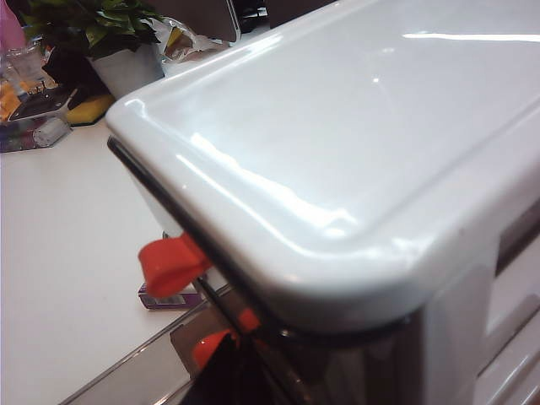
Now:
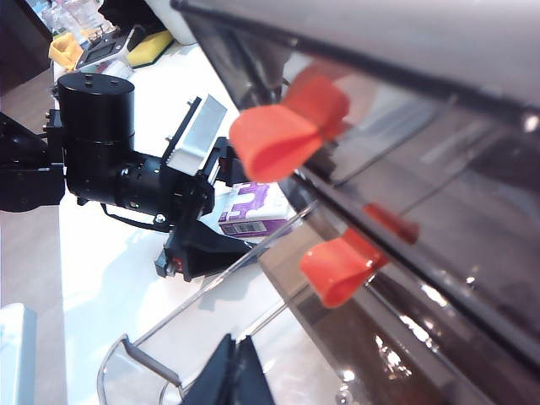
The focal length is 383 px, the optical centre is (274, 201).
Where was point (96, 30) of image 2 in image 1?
[37, 84]
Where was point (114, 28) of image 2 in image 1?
[56, 85]
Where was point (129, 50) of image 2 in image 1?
[69, 108]
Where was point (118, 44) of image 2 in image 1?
[59, 101]
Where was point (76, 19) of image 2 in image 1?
[17, 71]
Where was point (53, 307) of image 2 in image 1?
out of view
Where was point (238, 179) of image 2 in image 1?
hidden
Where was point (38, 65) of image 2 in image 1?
out of view
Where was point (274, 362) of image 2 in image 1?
out of view
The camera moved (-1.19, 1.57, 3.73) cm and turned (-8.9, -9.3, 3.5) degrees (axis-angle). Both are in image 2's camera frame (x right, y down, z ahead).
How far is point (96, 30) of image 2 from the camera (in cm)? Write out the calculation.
Match in image 1: (37, 84)
Lens distortion: small
Without the rotation = (37, 84) rotated by (8.9, 9.3, -3.5) degrees = (97, 41)
Disparity in y = 41 - 30 = 11 px
Pixels from centre = 41 - 201 = -160 px
Depth = (focal length * move down - pixels from centre * move ahead) / disparity = (383 * 1.57 - (-160) * 3.73) / 11 = (601.31 - (-596.8)) / 11 = 1198.11 / 11 = 108.9 cm
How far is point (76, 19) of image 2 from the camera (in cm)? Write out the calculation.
Match in image 1: (17, 71)
Lens distortion: small
Without the rotation = (17, 71) rotated by (8.9, 9.3, -3.5) degrees = (78, 30)
Disparity in y = 30 - 19 = 11 px
Pixels from centre = 30 - 201 = -171 px
Depth = (focal length * move down - pixels from centre * move ahead) / disparity = (383 * 1.57 - (-171) * 3.73) / 11 = (601.31 - (-637.83)) / 11 = 1239.14 / 11 = 112.6 cm
